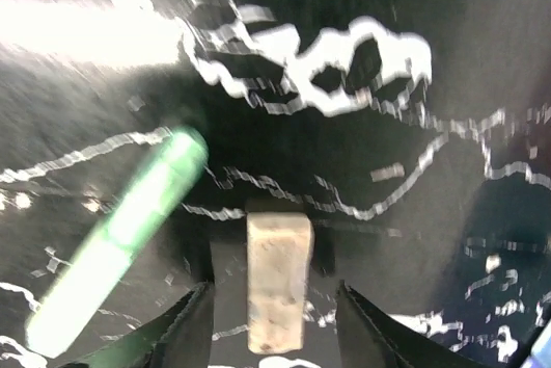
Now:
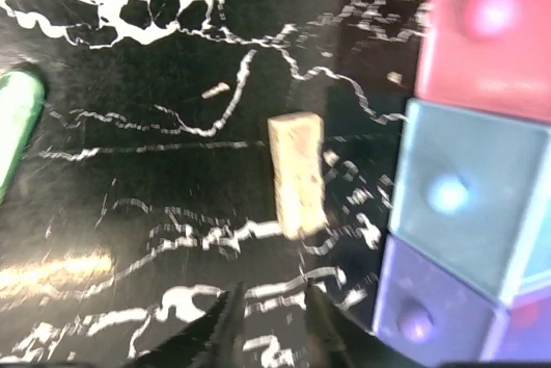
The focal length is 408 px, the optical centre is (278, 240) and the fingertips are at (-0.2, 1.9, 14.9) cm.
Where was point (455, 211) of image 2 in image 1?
out of view
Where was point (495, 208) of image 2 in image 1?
out of view
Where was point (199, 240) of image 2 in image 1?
[316, 318]
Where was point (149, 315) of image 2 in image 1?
out of view
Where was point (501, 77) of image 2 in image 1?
out of view
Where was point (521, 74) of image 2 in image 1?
out of view
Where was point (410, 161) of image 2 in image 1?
out of view
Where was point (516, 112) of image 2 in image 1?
out of view
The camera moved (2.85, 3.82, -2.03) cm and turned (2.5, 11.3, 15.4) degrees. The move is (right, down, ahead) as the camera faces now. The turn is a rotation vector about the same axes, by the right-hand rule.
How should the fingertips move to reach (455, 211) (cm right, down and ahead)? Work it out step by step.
Same point in image 1: out of view, so can't triangulate
Depth ≈ 18.9 cm
Right of the camera = (x - centre x) · depth / focal length = (455 - 278) · 18.9 / 408 = 8.2 cm
Down from the camera = (y - centre y) · depth / focal length = (211 - 240) · 18.9 / 408 = -1.3 cm
Offset = (right, down, depth) - fingertips = (8.2, -1.3, 18.9) - (-0.2, 1.9, 14.9) = (8.4, -3.2, 4.0) cm
Is that point where the fingertips would close? no
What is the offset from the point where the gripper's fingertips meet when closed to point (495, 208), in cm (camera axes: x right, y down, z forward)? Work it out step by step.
Same point in image 1: out of view, so can't triangulate
Depth ≈ 16.9 cm
Right of the camera = (x - centre x) · depth / focal length = (495 - 278) · 16.9 / 408 = 9.0 cm
Down from the camera = (y - centre y) · depth / focal length = (208 - 240) · 16.9 / 408 = -1.3 cm
Offset = (right, down, depth) - fingertips = (9.0, -1.3, 16.9) - (-0.2, 1.9, 14.9) = (9.2, -3.2, 2.0) cm
Is that point where the fingertips would close? no
